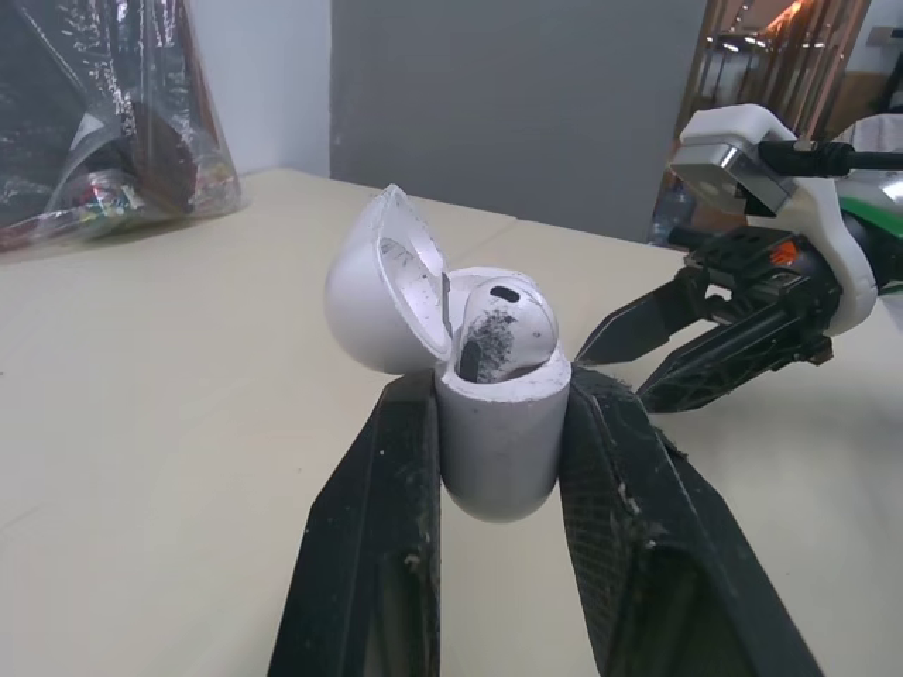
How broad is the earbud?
approximately 1.4 centimetres
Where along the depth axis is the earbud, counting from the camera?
approximately 8.0 centimetres
